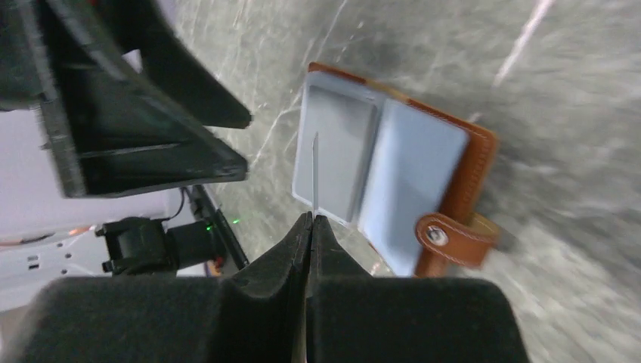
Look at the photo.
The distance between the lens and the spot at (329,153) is 0.23m.
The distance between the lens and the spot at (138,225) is 0.42m.
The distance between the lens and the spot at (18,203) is 0.59m.
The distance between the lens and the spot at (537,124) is 0.14m.
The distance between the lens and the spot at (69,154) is 0.14m.
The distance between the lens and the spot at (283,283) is 0.07m.
